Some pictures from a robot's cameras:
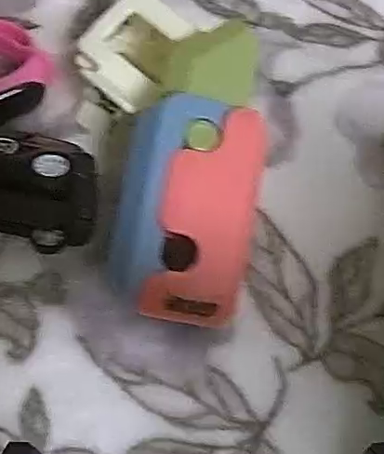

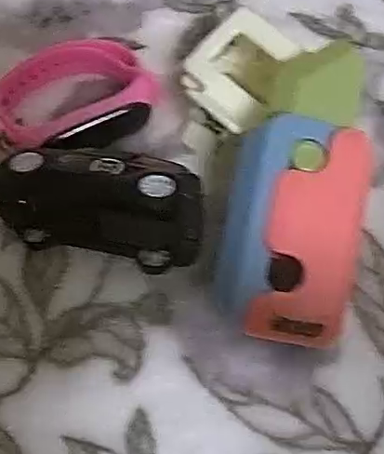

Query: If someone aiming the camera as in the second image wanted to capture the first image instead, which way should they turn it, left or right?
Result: right
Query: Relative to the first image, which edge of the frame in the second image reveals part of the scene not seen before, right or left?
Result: left
